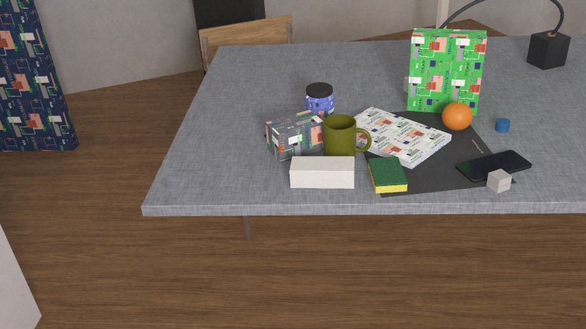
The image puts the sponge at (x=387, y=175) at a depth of 4 ft.
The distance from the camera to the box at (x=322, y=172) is 4 ft.
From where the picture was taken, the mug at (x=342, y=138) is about 4 ft away.
